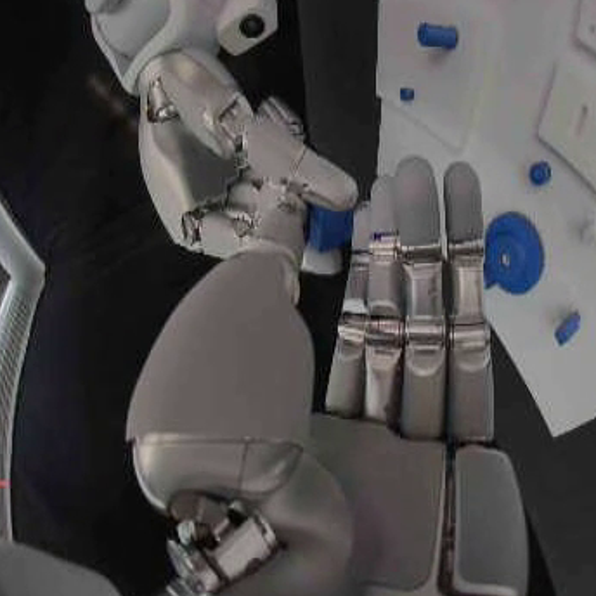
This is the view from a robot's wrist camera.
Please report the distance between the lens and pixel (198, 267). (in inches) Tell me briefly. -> Relative to the camera, pixel (198, 267) sits at a depth of 29.9 inches.
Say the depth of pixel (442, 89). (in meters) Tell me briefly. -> Pixel (442, 89) appears at a camera distance of 0.154 meters.
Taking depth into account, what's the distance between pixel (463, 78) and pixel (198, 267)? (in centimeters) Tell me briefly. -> Going straight from pixel (463, 78) to pixel (198, 267) covers 78.9 centimeters.
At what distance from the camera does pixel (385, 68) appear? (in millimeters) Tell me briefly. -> The z-distance from the camera to pixel (385, 68) is 211 millimeters.
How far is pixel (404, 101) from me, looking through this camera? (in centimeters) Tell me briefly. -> The camera is separated from pixel (404, 101) by 20.8 centimeters.
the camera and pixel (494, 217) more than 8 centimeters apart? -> Yes
